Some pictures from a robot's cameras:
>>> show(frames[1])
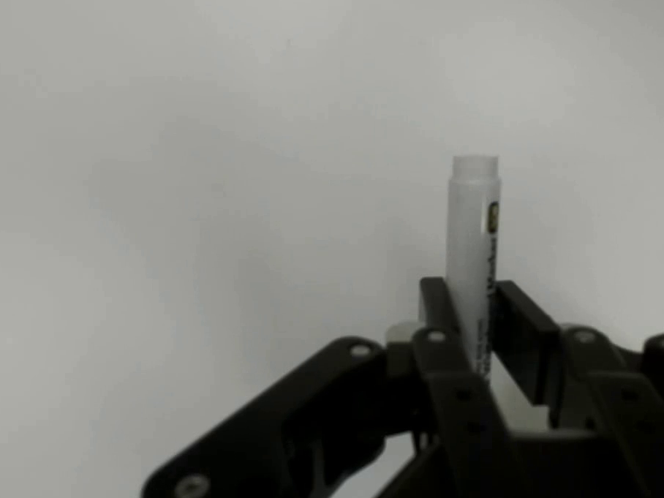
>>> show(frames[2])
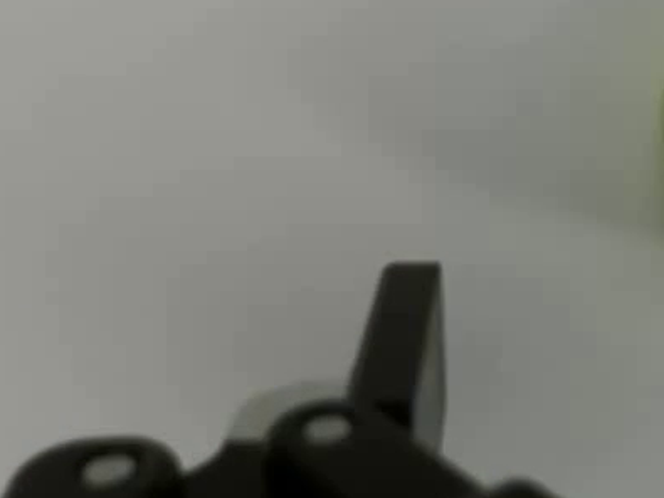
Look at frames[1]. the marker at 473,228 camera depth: 15.8 cm
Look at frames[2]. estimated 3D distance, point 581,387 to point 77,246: 13.3 cm
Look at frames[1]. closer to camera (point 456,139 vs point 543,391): point 543,391
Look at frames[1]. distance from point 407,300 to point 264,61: 16.8 cm
